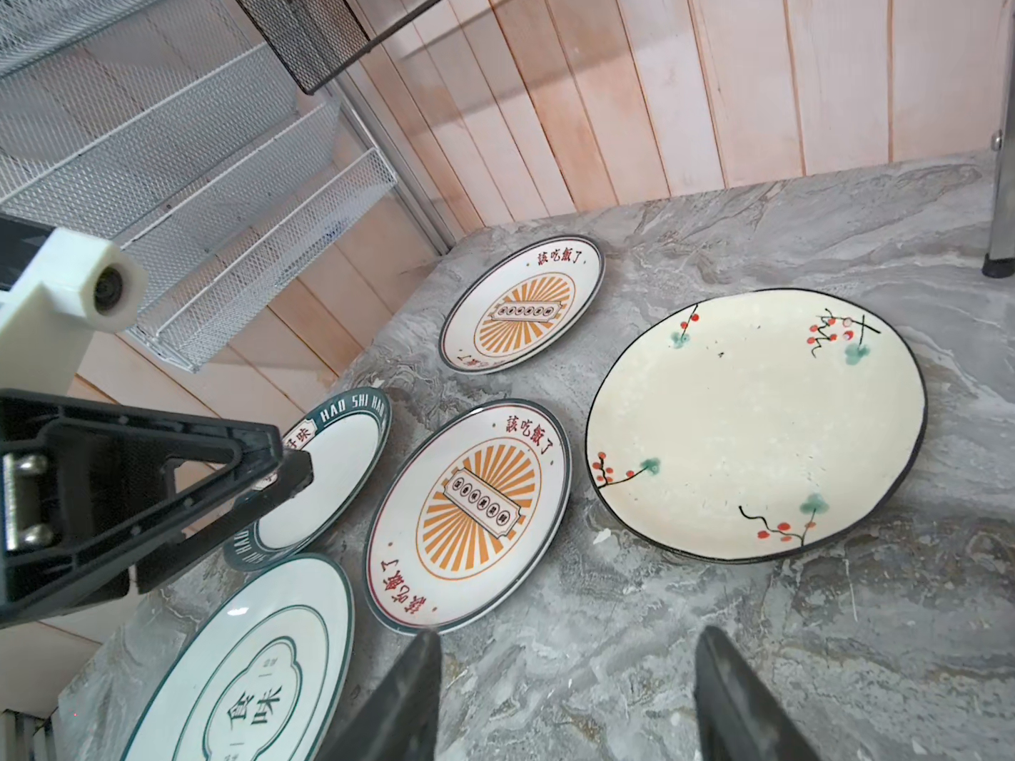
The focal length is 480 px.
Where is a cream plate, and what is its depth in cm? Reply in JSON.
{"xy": [759, 411], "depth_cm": 29.9}
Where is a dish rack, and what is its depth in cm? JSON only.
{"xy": [150, 135], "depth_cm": 44.9}
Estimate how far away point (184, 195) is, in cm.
48.8
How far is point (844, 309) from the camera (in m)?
0.306
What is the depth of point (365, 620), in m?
0.347
